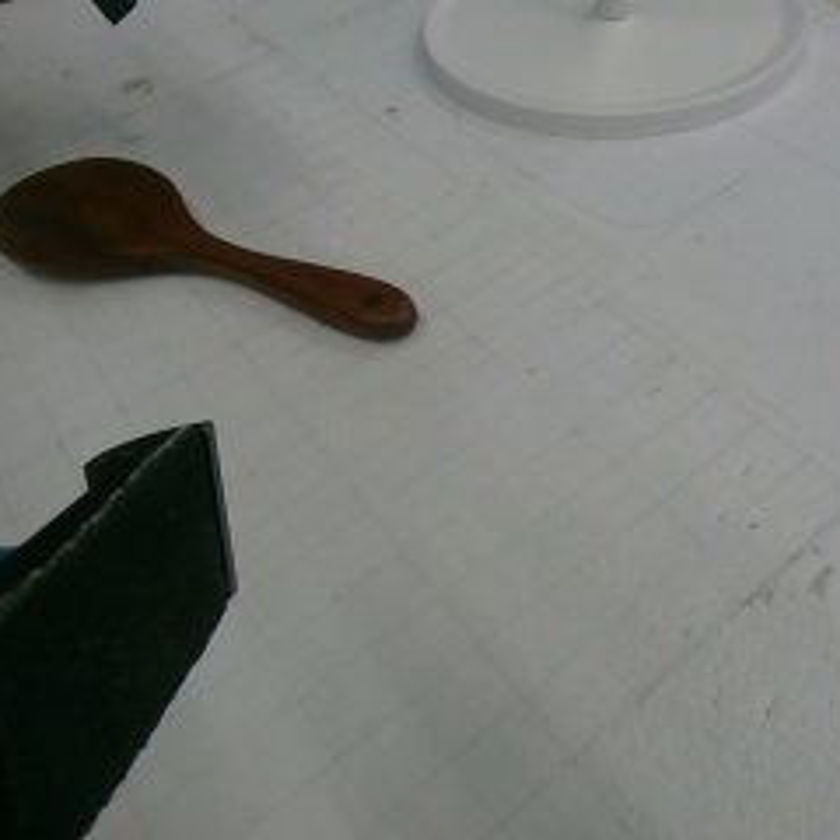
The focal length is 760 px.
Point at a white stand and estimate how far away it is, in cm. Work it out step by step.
Pixel: (582, 68)
Opposite edges: (432, 68), (792, 68)
Apparent span = 792 - 432 = 360 px
Real span ≈ 18.1 cm
Depth = focal length * real span / apparent span = 760 * 18.1 / 360 = 38.2 cm
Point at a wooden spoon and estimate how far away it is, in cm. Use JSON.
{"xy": [92, 218], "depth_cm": 33.2}
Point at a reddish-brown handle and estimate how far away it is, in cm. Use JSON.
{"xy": [344, 299], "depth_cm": 29.0}
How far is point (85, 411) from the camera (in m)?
0.280
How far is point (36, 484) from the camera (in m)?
0.262
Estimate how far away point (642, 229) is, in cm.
31.9
